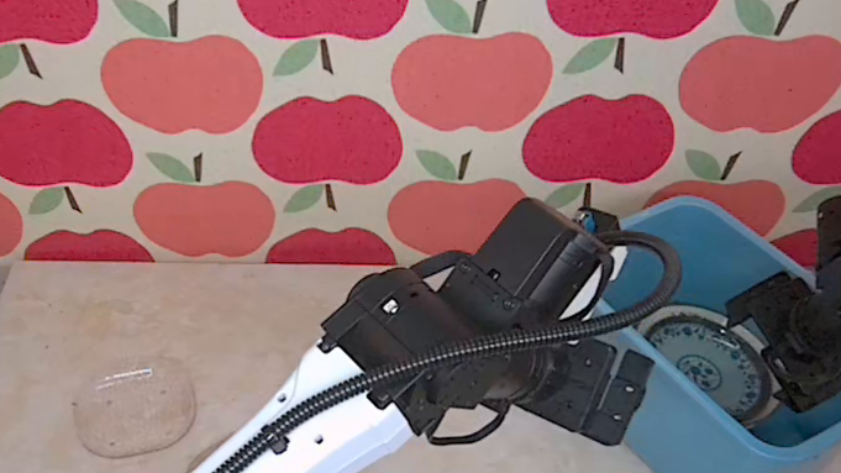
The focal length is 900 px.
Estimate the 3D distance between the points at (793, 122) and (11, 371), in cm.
101.0
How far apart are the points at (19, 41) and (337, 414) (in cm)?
75.3
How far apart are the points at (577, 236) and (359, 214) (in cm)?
70.4
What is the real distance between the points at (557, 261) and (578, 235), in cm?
1.9
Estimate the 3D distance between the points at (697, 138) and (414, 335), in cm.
79.2
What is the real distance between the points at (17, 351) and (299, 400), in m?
0.812
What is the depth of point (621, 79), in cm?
106.3
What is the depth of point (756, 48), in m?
1.027
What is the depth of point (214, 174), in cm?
115.3
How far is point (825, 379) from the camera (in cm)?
85.3
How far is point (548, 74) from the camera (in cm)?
106.4
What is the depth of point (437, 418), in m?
0.514
